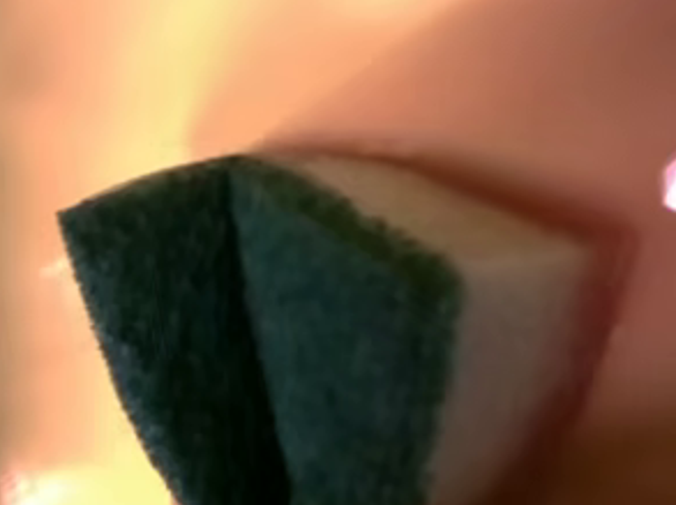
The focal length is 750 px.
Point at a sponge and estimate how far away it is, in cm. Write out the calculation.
Location: (331, 307)
Edge pixels: (138, 430), (583, 257)
Span in pixels = sqrt((583 - 138)^2 + (430 - 257)^2) = 477 px
Physical span: about 4.8 cm
Distance from the camera = focal length * physical span / span in pixels = 750 * 4.8 / 477 = 7.5 cm
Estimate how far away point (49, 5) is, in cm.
10.8
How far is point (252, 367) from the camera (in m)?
0.074
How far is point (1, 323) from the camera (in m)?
0.136
